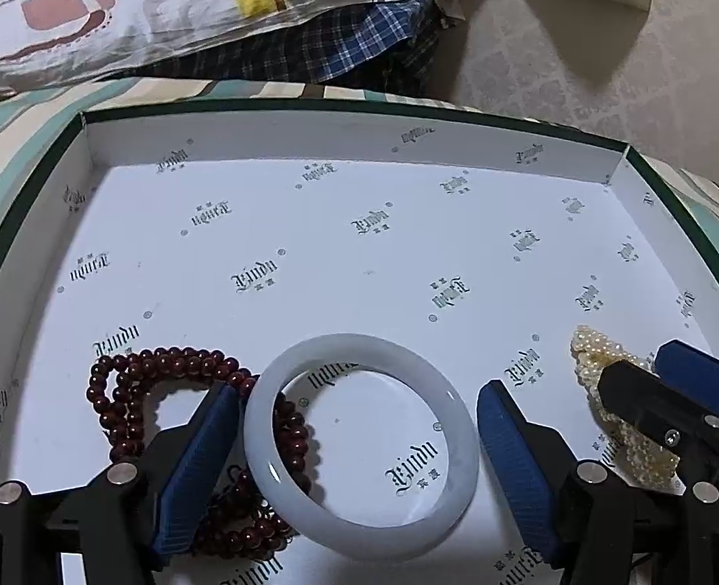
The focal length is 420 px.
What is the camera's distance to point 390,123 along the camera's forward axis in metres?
0.203

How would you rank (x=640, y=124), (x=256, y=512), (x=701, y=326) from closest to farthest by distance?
1. (x=256, y=512)
2. (x=701, y=326)
3. (x=640, y=124)

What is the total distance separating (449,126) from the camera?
20.9cm

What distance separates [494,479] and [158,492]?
10.0cm

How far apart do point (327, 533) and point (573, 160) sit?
24.5 cm

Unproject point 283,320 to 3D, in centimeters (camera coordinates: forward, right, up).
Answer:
(14.9, -2.7, -1.0)

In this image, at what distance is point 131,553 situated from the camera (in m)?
0.051

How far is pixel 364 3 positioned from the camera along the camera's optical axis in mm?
594

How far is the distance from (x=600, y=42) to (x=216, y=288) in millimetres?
796

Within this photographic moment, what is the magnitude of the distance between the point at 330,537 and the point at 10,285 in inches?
5.45

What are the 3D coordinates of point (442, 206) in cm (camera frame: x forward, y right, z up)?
(20.3, 4.1, 4.2)

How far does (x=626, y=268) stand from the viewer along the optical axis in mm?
198

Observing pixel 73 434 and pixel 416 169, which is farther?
pixel 416 169

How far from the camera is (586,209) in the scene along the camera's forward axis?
8.91 inches

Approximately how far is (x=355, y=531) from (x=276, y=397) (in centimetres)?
4.4

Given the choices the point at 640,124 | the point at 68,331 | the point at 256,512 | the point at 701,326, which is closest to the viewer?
the point at 256,512

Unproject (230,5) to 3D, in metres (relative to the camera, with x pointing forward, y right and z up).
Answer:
(0.456, -0.174, 0.384)

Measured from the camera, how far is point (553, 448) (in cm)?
8.2

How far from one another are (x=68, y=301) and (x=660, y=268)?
11.81 inches

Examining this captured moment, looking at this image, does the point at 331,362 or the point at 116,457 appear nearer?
the point at 116,457

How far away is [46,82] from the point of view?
1.057 feet

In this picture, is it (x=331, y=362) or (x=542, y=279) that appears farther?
(x=542, y=279)

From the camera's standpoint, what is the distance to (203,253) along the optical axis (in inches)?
6.43
